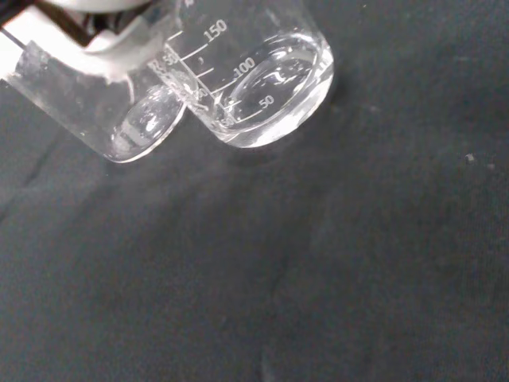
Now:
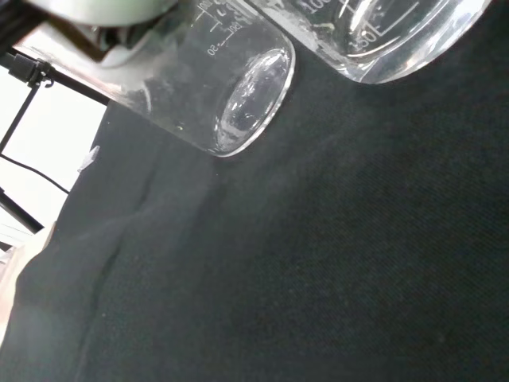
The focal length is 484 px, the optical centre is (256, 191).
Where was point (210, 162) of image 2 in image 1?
[102, 164]
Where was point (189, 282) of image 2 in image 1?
[67, 259]
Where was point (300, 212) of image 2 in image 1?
[164, 224]
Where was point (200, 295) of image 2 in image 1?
[74, 270]
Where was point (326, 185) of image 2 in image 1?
[186, 208]
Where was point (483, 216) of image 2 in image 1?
[265, 253]
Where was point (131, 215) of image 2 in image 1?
[19, 188]
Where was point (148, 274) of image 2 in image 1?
[29, 245]
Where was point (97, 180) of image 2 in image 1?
out of view
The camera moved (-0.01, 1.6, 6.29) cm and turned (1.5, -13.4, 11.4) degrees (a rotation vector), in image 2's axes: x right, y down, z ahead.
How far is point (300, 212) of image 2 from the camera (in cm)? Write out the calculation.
Same point in image 1: (164, 224)
Lens distortion: small
Without the rotation = (164, 224) rotated by (-1.5, 13.4, -11.4) degrees = (287, 242)
Shift in y = 242 - 212 = 30 px
Pixels from centre = 242 - 191 = 51 px
Depth = (focal length · move down - pixels from centre · move ahead) / shift = (484 · 1.6 - 51 · 6.29) / 30 = (774.4 - 320.79) / 30 = 453.61 / 30 = 15.1 cm
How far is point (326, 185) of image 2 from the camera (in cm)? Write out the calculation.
Same point in image 1: (186, 208)
Lens distortion: small
Without the rotation = (186, 208) rotated by (-1.5, 13.4, -11.4) degrees = (305, 223)
Shift in y = 223 - 185 = 38 px
Pixels from centre = 223 - 191 = 32 px
Depth = (focal length · move down - pixels from centre · move ahead) / shift = (484 · 1.6 - 32 · 6.29) / 38 = (774.4 - 201.28) / 38 = 573.12 / 38 = 15.1 cm
